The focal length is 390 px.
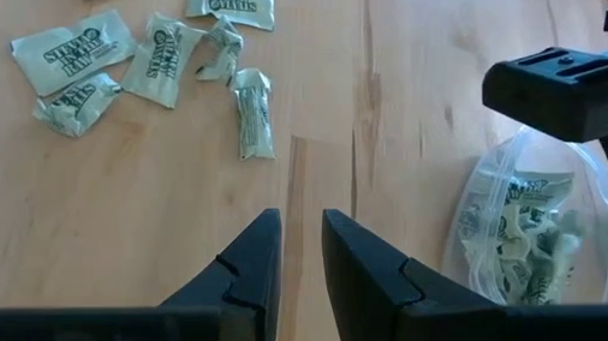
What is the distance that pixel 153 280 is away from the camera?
19.3 cm

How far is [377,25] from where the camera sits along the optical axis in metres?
0.305

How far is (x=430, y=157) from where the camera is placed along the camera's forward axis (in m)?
0.289

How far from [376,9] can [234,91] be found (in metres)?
0.149

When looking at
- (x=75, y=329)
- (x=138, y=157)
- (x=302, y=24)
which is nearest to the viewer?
(x=75, y=329)

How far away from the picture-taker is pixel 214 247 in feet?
0.690

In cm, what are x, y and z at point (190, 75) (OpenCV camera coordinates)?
(-6.9, -5.8, 23.0)

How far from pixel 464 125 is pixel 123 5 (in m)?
0.257

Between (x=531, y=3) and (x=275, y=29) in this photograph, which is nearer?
(x=275, y=29)

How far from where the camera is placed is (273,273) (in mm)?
73

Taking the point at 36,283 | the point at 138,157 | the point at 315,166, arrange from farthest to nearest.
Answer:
the point at 315,166, the point at 138,157, the point at 36,283

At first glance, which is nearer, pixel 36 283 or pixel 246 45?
pixel 36 283

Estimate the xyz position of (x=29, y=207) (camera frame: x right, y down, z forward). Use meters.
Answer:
(-0.133, 0.018, 0.179)

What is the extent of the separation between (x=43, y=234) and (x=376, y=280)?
0.175m

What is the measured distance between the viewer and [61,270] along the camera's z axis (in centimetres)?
17.8

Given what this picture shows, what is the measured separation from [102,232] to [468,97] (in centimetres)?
28.2

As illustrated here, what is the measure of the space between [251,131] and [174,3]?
0.322 ft

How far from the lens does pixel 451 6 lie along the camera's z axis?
13.67 inches

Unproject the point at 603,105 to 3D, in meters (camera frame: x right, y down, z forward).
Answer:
(0.106, -0.023, 0.146)

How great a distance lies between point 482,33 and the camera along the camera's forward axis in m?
0.354

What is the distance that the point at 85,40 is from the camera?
21.0cm

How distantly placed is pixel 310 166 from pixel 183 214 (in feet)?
0.276

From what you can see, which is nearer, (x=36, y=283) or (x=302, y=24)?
(x=36, y=283)
